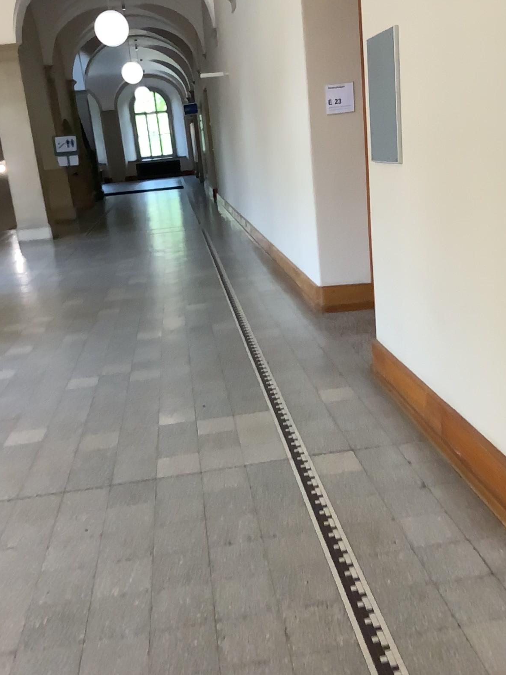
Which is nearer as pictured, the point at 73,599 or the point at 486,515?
the point at 73,599

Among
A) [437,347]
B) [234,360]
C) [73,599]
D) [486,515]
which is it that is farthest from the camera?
[234,360]

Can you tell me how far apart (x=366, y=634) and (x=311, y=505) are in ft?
2.51

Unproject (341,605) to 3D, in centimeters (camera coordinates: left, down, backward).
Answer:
(-27, 83, -212)

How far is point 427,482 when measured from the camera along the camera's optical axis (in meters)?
2.81

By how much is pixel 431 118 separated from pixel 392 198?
2.20 feet

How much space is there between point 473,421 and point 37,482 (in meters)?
1.92

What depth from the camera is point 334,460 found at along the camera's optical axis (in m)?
3.07

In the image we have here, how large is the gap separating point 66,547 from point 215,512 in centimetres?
58

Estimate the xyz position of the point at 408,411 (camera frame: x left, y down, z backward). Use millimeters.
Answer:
(-770, 368, -3395)

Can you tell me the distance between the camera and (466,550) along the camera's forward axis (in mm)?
2336

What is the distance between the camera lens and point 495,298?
2.39 m

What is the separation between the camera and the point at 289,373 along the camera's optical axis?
4.22 metres

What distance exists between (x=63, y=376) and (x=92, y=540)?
2130 mm

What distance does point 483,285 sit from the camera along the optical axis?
97.4 inches

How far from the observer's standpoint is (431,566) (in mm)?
2272

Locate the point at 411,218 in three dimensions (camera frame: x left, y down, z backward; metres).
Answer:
(-0.73, -0.55, -3.15)

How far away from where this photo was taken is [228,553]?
2450 mm

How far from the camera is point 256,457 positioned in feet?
10.5

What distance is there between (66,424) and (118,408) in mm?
306

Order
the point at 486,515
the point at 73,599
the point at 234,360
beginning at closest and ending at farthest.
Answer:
the point at 73,599
the point at 486,515
the point at 234,360
